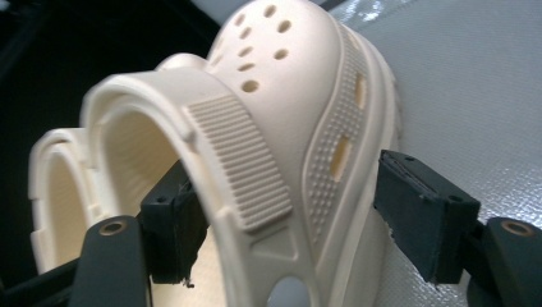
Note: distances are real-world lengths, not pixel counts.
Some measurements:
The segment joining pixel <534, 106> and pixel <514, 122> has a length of 0.9 cm.
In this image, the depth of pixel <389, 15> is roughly 17.5 cm.
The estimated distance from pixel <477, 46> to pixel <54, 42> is 167.0 cm.
